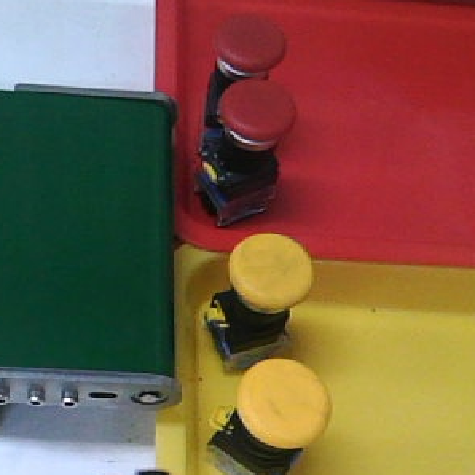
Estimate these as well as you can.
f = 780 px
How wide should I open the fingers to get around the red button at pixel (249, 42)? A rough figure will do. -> Around 0.04 m across.
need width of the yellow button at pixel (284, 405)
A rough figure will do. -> Somewhere near 0.04 m.
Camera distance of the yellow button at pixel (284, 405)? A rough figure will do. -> It's roughly 0.31 m from the lens.
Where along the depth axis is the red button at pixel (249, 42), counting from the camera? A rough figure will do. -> It's roughly 0.40 m from the lens.
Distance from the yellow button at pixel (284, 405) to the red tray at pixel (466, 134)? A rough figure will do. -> Roughly 0.27 m in a straight line.
